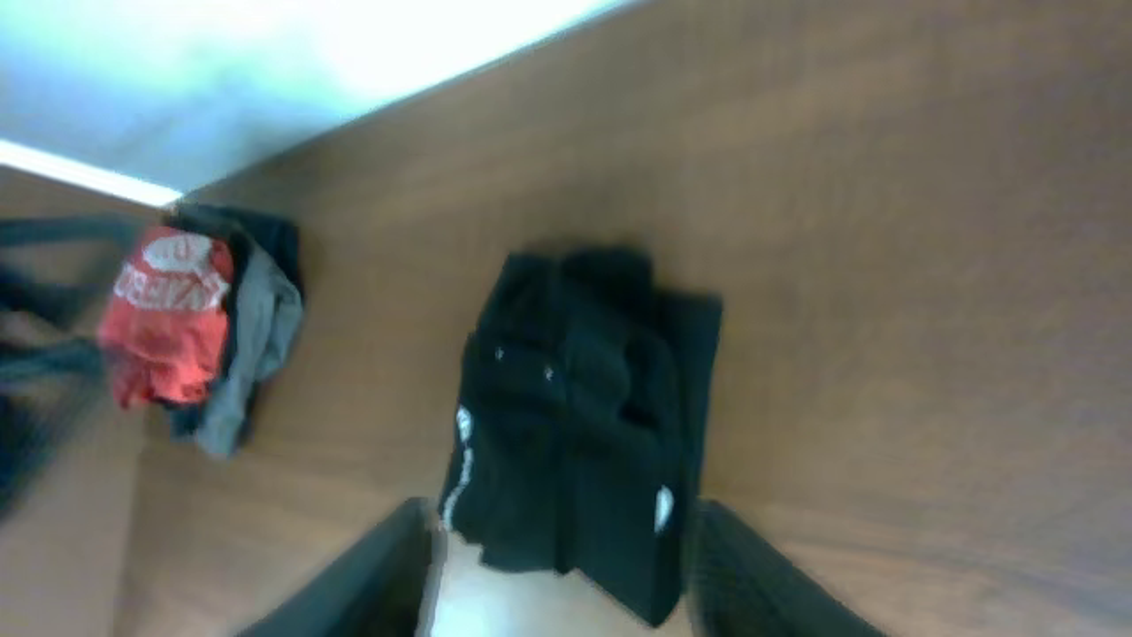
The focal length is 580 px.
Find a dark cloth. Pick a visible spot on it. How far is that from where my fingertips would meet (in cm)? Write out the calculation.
Where the fingertips would meet: at (559, 527), depth ≈ 9.5 cm
Dark cloth: at (591, 345), depth ≈ 36.2 cm
Forward = object depth − fingertip depth = 36.2 − 9.5 = 26.7 cm
Right of the fingertips ≈ 2.0 cm
Down from the fingertips ≈ -1.6 cm
Straight-line distance = √(forward² + right² + down²) = √(26.7² + 2.0² + (-1.6)²) = 26.8 cm
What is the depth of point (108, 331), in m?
0.676
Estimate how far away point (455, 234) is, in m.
0.560
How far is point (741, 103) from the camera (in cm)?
40.1
